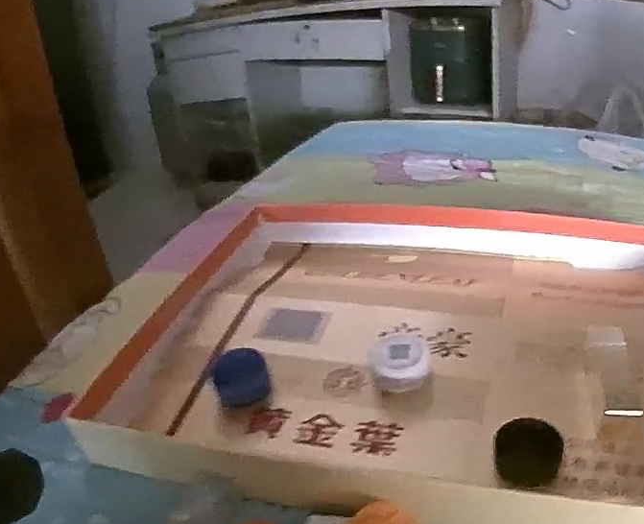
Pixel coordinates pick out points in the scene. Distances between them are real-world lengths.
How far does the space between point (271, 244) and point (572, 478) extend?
0.941ft

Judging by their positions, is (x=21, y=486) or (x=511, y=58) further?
(x=511, y=58)

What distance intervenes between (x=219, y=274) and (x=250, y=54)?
1686 millimetres

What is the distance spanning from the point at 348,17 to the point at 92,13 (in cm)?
161.0

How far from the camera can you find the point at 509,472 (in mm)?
224

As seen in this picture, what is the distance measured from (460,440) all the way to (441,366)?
49mm

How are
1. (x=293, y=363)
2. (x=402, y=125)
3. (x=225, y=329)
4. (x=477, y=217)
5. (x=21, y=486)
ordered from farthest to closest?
(x=402, y=125) → (x=477, y=217) → (x=225, y=329) → (x=293, y=363) → (x=21, y=486)

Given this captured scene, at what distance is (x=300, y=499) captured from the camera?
0.225 m

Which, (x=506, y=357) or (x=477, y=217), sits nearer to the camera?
(x=506, y=357)

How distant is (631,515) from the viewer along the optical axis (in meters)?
0.169

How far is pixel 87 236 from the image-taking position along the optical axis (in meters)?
0.424

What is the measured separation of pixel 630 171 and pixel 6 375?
55.9cm

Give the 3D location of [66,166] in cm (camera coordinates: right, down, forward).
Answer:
(-18.3, -7.6, 39.8)

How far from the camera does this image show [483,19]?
165.0cm

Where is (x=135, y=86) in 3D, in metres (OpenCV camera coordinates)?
(-0.916, -0.896, 2.753)

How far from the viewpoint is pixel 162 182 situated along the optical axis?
2.721 meters

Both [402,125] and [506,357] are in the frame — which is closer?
[506,357]

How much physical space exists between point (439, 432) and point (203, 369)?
137 mm

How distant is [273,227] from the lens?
17.37 inches

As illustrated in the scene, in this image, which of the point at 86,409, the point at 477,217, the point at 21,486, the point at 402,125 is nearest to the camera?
the point at 21,486

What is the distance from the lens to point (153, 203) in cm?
249.9

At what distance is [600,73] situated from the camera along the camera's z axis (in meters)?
1.872

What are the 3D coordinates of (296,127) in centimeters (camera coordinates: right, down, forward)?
(-10.5, -51.8, 222.9)
